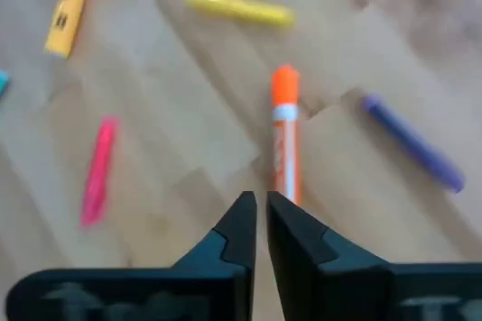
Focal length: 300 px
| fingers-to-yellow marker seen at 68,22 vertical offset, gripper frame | Up by 75 mm. |
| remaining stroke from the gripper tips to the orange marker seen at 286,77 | 126 mm. |
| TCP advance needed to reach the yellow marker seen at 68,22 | 165 mm. |
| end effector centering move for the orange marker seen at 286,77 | Right by 25 mm; up by 34 mm. |
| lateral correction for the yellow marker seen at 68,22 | Left. |
